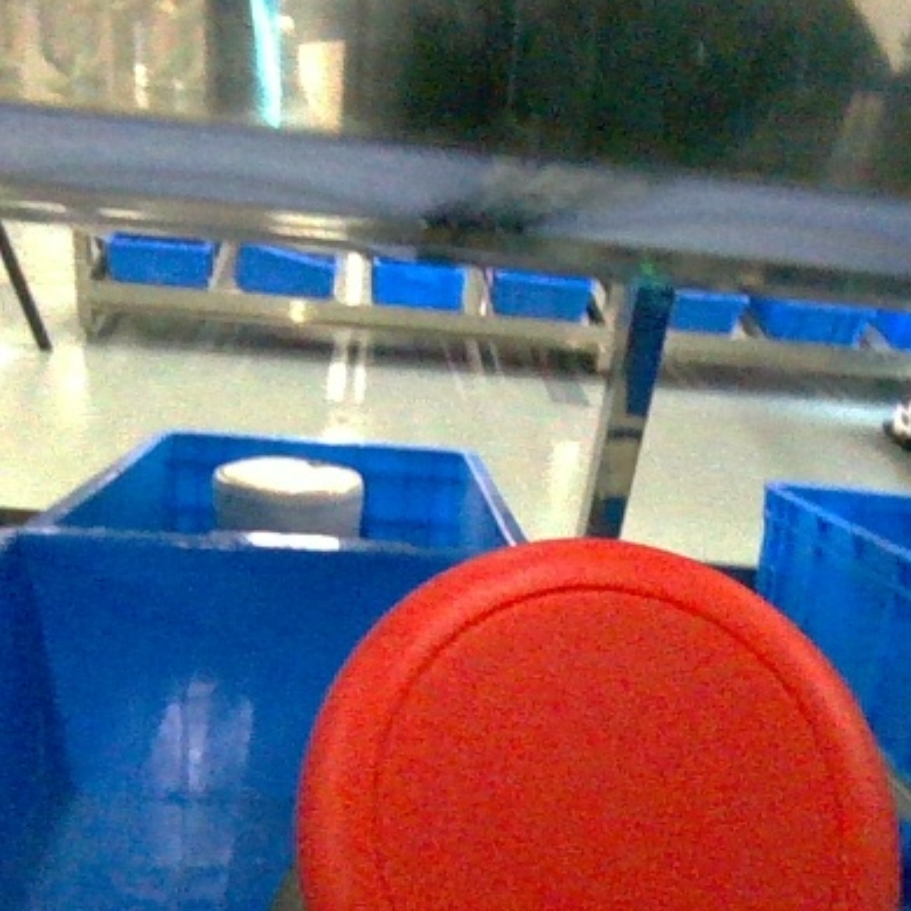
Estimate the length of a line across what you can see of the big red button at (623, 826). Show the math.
True size: about 4.1 cm
Edge pixels: (297, 826), (895, 826)
Size in pixels = 895 - 297 = 598 px
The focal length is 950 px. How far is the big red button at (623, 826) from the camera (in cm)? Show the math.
Distance from the camera = focal length * true size / size in pixels = 950 * 4.1 / 598 = 6.5 cm
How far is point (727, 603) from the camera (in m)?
0.07
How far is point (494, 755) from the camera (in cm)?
6.3
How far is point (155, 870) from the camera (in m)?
0.53
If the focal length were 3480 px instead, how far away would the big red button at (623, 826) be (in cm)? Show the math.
Distance from the camera = focal length * true size / size in pixels = 3480 * 4.1 / 598 = 23.9 cm
